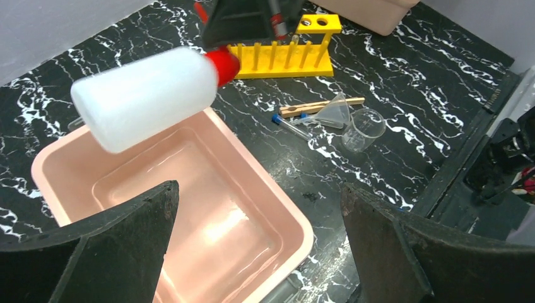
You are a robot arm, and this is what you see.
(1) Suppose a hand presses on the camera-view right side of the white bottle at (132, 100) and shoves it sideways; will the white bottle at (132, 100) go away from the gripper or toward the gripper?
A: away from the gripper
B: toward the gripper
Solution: A: away from the gripper
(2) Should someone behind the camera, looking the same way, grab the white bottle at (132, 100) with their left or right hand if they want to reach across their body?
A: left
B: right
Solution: B: right
